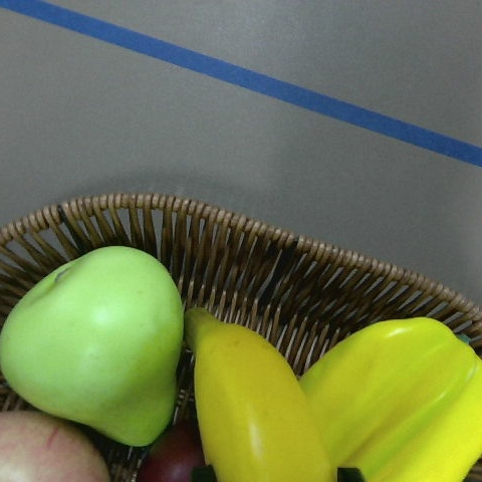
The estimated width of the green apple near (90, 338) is 6.8 cm.
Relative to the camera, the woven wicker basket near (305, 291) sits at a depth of 22.4 cm.
